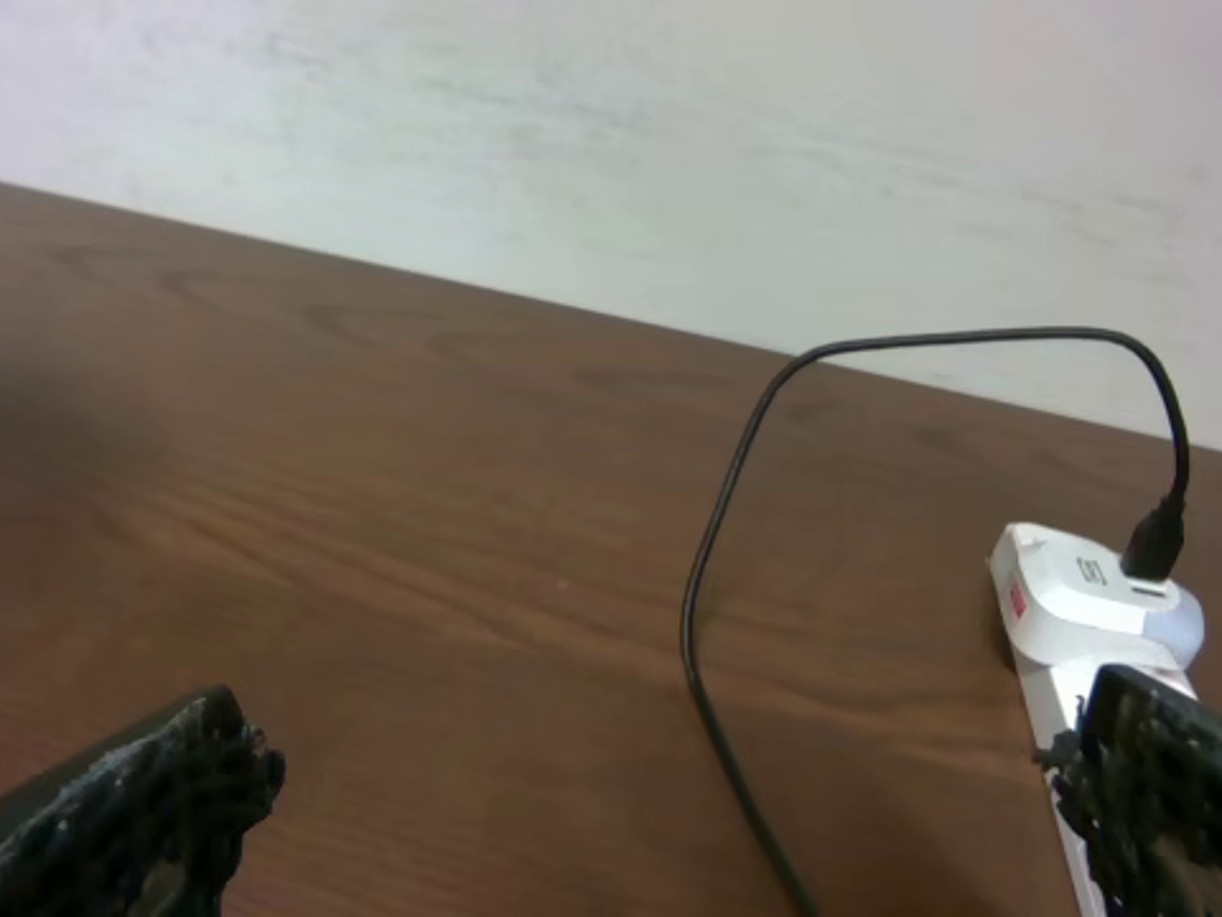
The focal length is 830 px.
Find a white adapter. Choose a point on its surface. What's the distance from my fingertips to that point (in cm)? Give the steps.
Where the fingertips would meet: at (645, 758), depth ≈ 9.5 cm
White adapter: at (1093, 620), depth ≈ 31.9 cm
Ahead = object depth − fingertip depth = 31.9 − 9.5 = 22.4 cm
Right of the fingertips ≈ 17.4 cm
Down from the fingertips ≈ 2.9 cm
Total distance = √(ahead² + right² + down²) = √(22.4² + 17.4² + 2.9²) = 28.5 cm
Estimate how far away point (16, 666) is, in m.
0.29
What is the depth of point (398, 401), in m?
0.47
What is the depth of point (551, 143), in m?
0.56
